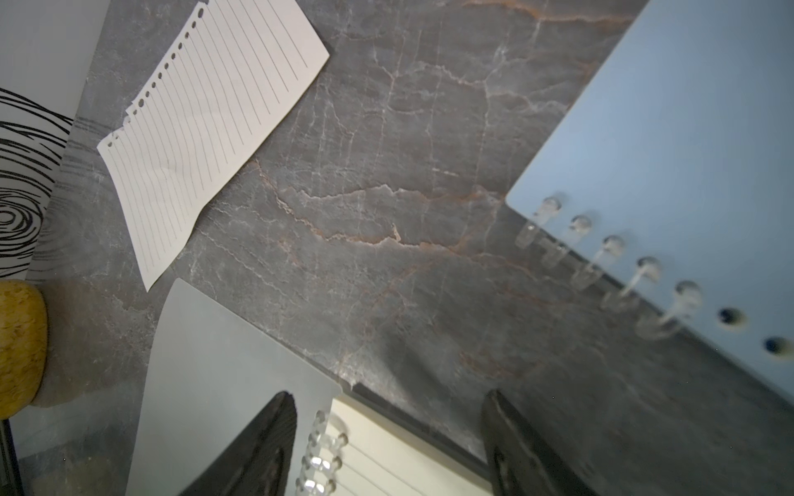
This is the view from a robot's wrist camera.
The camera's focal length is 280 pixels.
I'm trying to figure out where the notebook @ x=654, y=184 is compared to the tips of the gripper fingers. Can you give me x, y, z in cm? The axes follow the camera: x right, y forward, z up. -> [7.4, -1.7, 6.7]
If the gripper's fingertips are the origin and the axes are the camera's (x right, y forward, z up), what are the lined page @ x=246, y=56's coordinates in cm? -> [-9.0, 8.0, 16.2]
